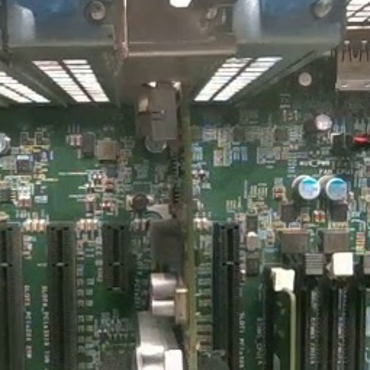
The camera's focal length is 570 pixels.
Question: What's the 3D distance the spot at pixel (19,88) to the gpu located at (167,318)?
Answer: Around 76 mm, point to point.

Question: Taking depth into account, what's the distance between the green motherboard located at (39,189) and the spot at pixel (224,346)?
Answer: Roughly 90 mm in a straight line.

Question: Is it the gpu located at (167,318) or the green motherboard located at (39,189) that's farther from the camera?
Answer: My answer is the green motherboard.

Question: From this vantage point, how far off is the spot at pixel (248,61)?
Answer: Maybe 123 mm.

